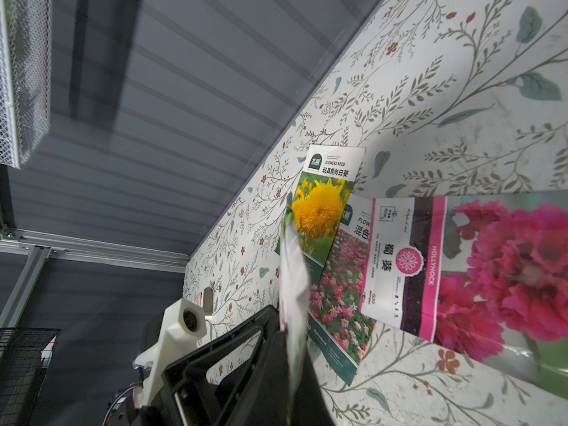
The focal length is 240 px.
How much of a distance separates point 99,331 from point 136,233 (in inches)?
9.78

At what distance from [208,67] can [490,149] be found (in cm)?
40.9

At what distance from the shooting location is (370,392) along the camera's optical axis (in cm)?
22.3

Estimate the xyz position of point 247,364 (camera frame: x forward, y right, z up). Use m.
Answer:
(0.127, -0.019, -0.074)

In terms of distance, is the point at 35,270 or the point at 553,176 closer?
the point at 553,176

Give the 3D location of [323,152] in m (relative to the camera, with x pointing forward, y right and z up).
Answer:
(0.362, 0.061, 0.086)

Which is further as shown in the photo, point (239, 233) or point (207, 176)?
point (207, 176)

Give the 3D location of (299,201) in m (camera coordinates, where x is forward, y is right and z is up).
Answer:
(0.383, 0.025, 0.018)

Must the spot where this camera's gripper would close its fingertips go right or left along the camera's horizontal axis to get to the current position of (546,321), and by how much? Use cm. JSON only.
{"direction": "right", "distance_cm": 16.0}

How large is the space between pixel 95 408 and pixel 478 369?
0.772 m

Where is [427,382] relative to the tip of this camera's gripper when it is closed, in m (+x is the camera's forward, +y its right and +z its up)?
(0.092, 0.111, -0.076)

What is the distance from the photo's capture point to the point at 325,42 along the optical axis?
40.7 cm

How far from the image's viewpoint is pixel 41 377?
0.496 m

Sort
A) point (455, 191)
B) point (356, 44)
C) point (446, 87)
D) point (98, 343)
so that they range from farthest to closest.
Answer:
point (98, 343) > point (356, 44) > point (446, 87) > point (455, 191)

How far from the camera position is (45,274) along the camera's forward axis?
0.643 m

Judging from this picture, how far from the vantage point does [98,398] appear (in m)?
0.583

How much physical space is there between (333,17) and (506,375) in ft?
1.508

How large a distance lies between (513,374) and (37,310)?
2.884 feet

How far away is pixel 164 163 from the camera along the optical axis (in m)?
0.540

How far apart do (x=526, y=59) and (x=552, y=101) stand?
4.4cm

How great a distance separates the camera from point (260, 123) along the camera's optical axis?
0.497 meters

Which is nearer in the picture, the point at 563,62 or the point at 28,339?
the point at 563,62

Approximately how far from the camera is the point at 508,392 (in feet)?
0.494

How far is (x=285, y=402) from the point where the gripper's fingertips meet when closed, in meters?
0.034

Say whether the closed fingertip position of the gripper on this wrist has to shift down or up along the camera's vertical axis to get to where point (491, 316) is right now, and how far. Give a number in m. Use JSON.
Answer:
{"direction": "down", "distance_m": 0.019}

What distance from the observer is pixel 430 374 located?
0.616 ft

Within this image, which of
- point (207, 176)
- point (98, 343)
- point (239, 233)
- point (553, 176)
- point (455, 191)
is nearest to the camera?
point (553, 176)
